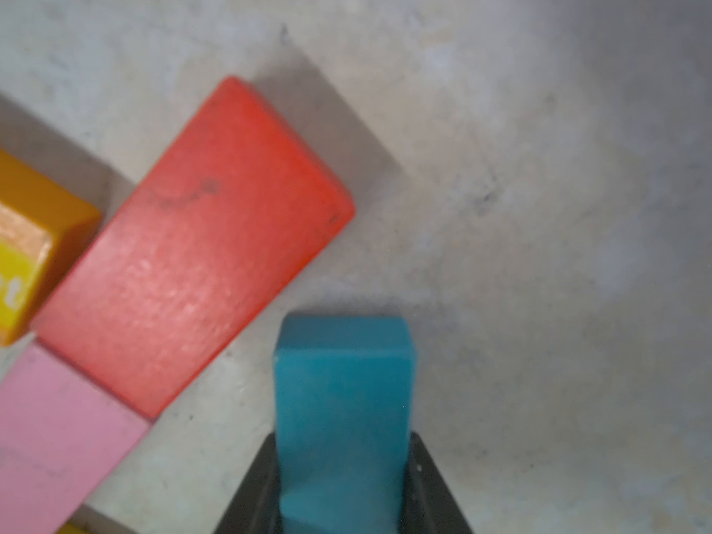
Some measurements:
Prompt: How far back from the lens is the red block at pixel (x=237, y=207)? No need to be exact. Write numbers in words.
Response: fifty-nine millimetres

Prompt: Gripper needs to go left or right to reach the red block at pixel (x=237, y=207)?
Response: left

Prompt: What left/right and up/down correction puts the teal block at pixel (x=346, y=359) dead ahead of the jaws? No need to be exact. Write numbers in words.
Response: zero millimetres to the left; thirty-six millimetres up

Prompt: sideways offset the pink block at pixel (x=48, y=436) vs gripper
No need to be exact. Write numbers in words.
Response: sixty-two millimetres to the left

